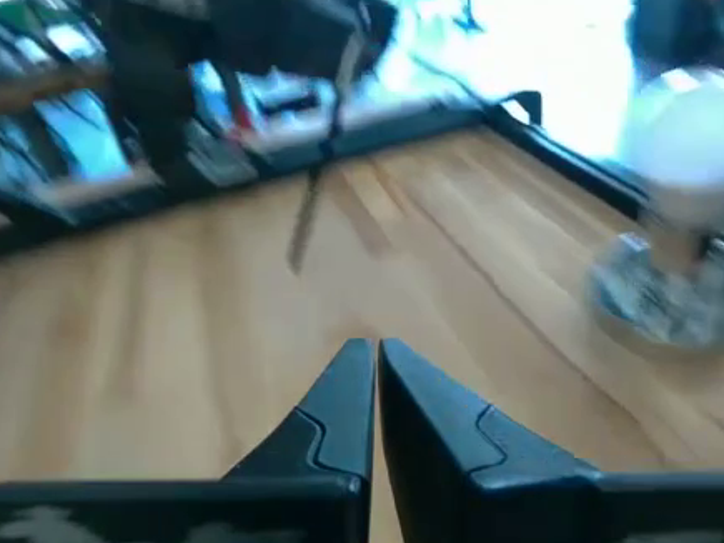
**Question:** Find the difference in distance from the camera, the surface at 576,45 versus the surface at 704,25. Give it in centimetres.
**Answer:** Around 53 cm

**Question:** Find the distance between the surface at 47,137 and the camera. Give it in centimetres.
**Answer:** Around 148 cm

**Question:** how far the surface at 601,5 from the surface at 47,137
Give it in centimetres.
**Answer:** Around 363 cm

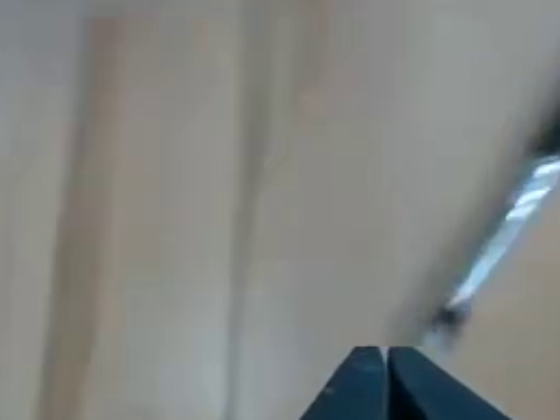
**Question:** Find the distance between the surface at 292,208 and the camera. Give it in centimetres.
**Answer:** Around 17 cm

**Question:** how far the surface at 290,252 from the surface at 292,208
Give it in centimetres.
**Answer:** Around 1 cm

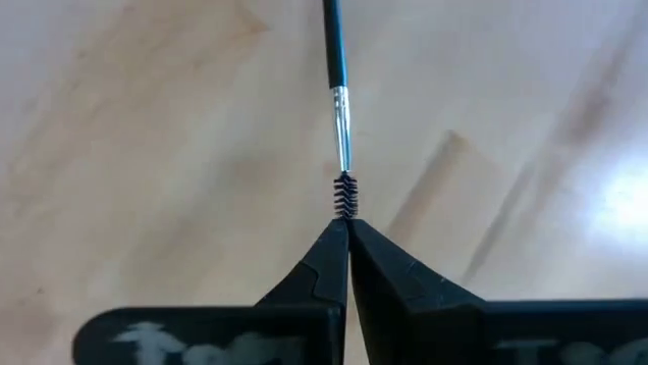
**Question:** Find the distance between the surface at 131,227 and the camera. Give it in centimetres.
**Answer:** Around 13 cm

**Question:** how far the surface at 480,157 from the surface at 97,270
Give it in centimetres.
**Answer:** Around 17 cm

